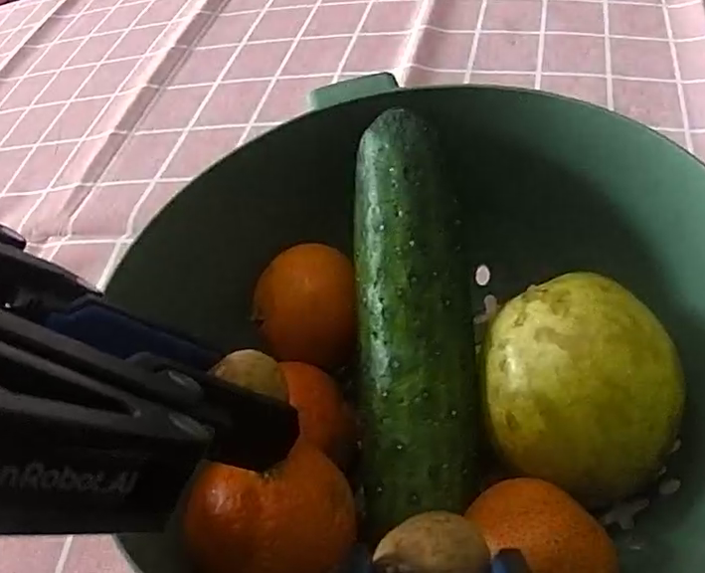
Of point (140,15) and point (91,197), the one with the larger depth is point (140,15).
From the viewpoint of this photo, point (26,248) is fifteen inches away.
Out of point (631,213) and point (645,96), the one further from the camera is point (645,96).
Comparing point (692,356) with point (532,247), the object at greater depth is point (532,247).
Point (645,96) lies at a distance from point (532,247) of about six inches.
